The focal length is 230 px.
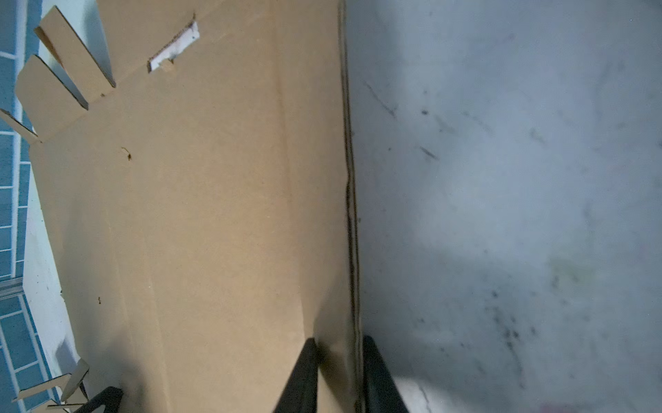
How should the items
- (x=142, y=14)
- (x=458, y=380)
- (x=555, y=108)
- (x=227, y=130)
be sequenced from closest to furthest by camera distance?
1. (x=555, y=108)
2. (x=458, y=380)
3. (x=227, y=130)
4. (x=142, y=14)

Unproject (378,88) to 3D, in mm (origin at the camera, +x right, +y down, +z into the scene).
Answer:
(14, -41, 81)

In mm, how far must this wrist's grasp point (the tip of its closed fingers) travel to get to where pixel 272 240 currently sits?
50

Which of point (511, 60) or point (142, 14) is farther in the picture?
point (142, 14)

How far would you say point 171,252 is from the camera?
148 millimetres

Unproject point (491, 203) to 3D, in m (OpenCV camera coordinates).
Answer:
(0.046, -0.003, 0.070)

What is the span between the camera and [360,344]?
0.088 meters

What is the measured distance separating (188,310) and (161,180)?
0.078 m

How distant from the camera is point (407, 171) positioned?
0.080 m

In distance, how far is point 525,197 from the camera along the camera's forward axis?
6.5 centimetres

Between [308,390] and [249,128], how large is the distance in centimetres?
9.5

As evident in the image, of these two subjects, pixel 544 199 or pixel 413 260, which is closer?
pixel 544 199

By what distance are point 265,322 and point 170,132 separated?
113mm

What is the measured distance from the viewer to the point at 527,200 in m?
0.065

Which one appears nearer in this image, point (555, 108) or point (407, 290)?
point (555, 108)

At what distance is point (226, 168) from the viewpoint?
0.113 meters

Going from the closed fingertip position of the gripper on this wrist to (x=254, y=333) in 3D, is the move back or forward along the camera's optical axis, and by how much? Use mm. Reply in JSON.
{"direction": "forward", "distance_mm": 27}

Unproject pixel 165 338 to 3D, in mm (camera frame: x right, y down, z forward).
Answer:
(-125, 83, 169)

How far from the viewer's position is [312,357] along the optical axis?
0.268 feet

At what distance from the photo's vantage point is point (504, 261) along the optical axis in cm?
7.0

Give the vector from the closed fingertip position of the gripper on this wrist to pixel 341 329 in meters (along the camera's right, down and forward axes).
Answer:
(0.003, -0.011, -0.006)

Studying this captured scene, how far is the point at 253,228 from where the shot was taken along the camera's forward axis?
11.0 cm

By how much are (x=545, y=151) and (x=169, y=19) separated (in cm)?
17.2

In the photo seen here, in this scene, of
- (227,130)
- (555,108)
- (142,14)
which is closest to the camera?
(555,108)

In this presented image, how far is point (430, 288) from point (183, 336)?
0.162 metres

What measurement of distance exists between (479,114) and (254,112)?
0.275ft

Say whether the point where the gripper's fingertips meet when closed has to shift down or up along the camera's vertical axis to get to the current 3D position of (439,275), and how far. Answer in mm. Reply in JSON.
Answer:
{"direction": "up", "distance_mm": 32}
